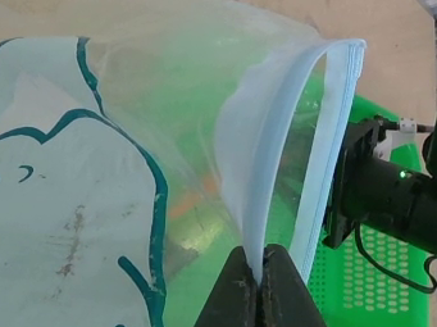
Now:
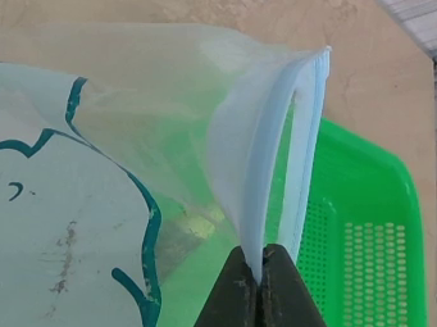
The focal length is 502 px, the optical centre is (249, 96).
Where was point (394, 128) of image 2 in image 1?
[394, 88]
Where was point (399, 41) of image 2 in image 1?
out of view
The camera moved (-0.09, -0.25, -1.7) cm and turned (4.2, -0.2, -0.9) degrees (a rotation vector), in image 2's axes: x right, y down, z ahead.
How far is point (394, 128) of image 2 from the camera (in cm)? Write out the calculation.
In image 1: (394, 88)
Lens distortion: small
With the camera's turn undone = (394, 88) rotated by (-4.2, 0.2, 0.9) degrees = (396, 127)
Parallax in x = 396 - 394 = 2 px, too small to triangulate
Depth by eye ~ 77.7 cm
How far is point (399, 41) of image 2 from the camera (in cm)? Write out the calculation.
In image 1: out of view, so can't triangulate
Depth by eye ~ 85.4 cm
